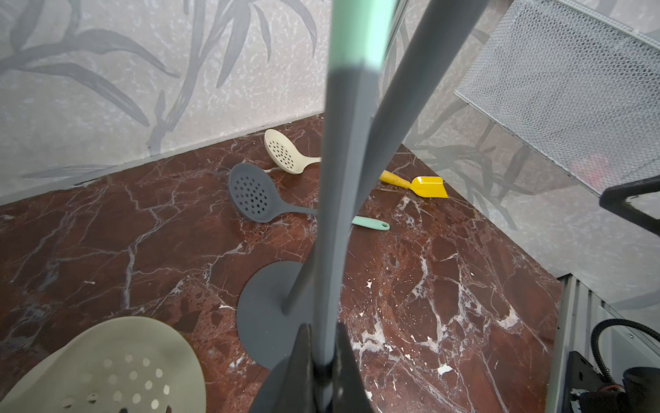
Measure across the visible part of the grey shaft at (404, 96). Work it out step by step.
Actual size ≈ 1.7 cm
Endpoints: (388, 86), (422, 107)
Size in the image = sqrt((422 - 388)^2 + (107 - 86)^2) = 40 px
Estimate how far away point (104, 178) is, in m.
0.366
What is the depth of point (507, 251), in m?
0.557
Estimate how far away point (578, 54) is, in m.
0.429
